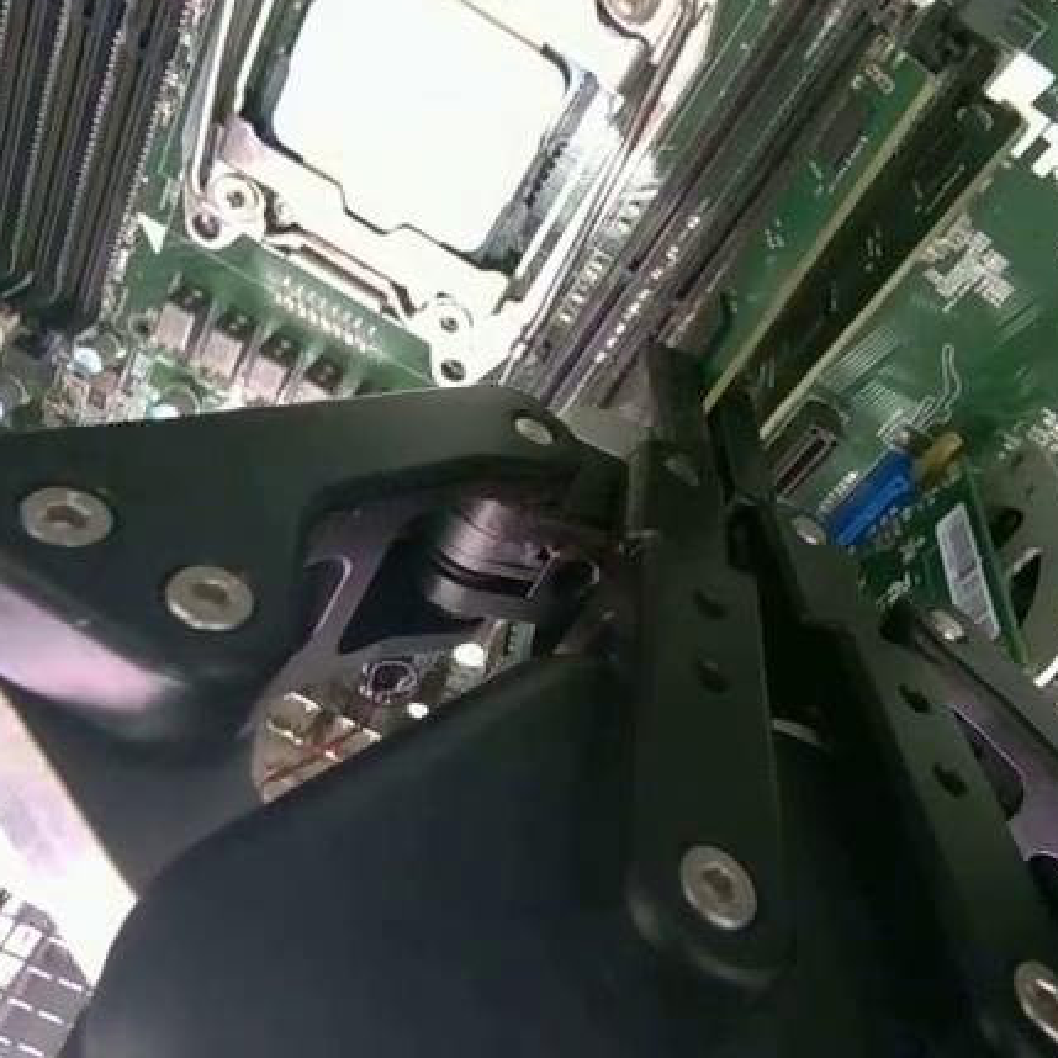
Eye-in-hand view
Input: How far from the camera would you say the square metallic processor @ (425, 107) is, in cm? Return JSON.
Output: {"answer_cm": 16.7}
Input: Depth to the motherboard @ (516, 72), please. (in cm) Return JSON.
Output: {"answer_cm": 16.2}
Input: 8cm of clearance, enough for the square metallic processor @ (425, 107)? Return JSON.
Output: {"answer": true}
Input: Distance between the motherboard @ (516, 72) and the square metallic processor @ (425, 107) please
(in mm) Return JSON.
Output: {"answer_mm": 17}
